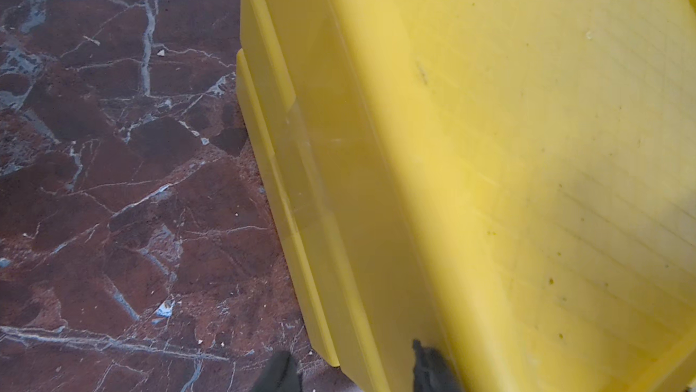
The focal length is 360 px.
Input: Tell me how to nudge the arm so it's aiming right at the yellow plastic drawer housing @ (546,199). Use mm.
Output: Jog 55mm to the right and 33mm up.
